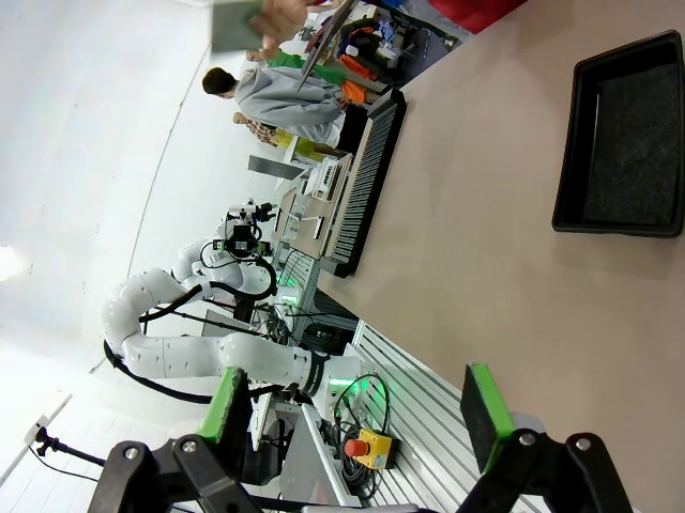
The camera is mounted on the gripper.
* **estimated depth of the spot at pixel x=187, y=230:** 185.8 in
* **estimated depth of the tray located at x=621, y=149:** 10.7 in
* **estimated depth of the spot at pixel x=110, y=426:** 121.1 in
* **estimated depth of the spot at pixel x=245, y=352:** 36.1 in
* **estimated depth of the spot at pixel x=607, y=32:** 11.9 in
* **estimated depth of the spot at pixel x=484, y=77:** 22.2 in
